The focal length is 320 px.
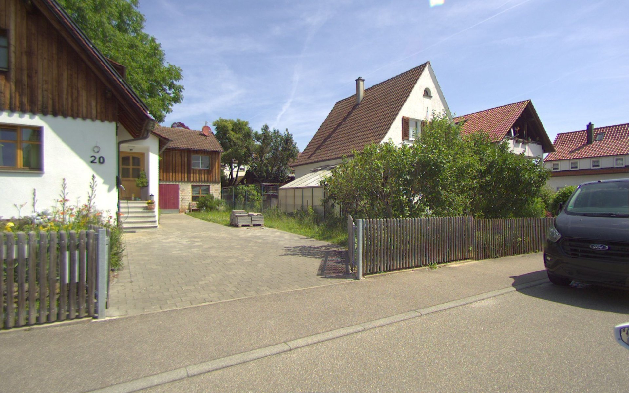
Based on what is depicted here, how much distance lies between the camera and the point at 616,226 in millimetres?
4889

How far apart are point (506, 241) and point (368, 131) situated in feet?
36.0

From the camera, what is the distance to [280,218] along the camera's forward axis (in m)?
15.4

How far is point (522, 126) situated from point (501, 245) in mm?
25491

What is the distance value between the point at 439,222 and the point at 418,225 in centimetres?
68

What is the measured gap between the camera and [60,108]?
9822mm

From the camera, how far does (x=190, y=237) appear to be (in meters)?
10.1

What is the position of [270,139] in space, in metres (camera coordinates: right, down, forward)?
(-3.61, -4.49, 25.31)

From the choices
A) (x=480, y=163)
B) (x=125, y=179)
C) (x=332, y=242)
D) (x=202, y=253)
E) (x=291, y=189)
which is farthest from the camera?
(x=291, y=189)

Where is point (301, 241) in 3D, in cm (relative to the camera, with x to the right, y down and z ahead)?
(-48, 129, 1008)

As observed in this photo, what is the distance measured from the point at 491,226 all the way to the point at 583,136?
37.3m

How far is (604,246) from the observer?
491 centimetres

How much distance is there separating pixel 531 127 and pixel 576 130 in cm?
1301

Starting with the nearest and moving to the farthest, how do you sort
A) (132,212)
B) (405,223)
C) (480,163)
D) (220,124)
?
1. (405,223)
2. (480,163)
3. (132,212)
4. (220,124)

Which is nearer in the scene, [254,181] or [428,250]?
[428,250]

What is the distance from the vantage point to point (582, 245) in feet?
16.0

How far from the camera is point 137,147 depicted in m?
14.2

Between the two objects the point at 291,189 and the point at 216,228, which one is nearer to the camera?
the point at 216,228

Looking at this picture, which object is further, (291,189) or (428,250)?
(291,189)

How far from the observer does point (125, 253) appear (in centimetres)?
769

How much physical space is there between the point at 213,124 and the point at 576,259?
29.6m

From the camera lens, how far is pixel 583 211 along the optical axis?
5.41m

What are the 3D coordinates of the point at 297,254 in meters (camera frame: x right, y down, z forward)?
(-0.49, 1.34, 8.13)
